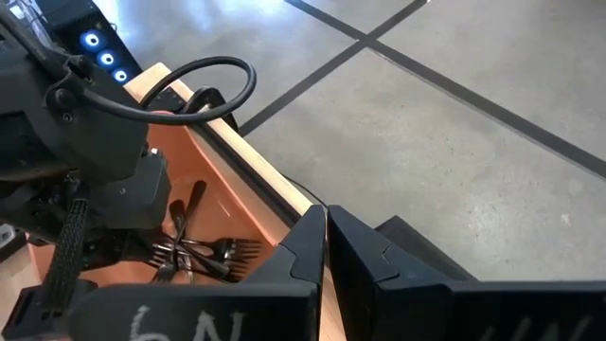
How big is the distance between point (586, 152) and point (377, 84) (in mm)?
935

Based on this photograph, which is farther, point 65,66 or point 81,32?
point 81,32

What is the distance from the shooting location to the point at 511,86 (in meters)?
1.485

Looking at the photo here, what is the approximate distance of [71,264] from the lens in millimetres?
211

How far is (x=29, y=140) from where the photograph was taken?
0.148 metres

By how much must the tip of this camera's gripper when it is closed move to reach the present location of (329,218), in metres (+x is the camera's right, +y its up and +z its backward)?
(-0.002, 0.003, 0.015)

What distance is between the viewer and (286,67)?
5.965 ft

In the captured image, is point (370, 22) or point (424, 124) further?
point (370, 22)

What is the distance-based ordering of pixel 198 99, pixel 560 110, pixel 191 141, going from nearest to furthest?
pixel 191 141
pixel 198 99
pixel 560 110

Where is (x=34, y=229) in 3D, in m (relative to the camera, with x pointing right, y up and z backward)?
(-0.188, -0.043, -0.215)

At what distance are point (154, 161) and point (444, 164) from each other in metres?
1.307

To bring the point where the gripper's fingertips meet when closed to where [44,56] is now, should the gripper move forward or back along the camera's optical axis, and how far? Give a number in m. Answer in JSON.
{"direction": "forward", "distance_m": 0.037}

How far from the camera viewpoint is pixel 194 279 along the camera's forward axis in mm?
369

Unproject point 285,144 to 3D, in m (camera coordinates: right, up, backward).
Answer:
(-0.077, 0.117, -1.516)

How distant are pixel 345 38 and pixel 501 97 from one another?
919 mm

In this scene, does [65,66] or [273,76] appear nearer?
[65,66]

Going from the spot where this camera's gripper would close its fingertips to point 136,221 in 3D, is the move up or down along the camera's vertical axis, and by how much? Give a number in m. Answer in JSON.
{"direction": "down", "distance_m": 0.021}

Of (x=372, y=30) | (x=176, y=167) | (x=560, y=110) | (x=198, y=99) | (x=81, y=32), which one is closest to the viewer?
(x=176, y=167)

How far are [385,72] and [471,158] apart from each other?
649 mm

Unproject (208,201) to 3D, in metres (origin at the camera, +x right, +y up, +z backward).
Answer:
(-0.127, -0.045, -0.425)

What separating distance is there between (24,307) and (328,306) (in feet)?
0.853

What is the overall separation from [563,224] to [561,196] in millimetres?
118

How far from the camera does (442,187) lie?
1.273 meters

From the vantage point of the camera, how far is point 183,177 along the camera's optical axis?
444mm

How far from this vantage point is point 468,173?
1286 mm

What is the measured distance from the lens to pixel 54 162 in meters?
0.155

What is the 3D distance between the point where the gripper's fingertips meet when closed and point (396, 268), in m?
0.046
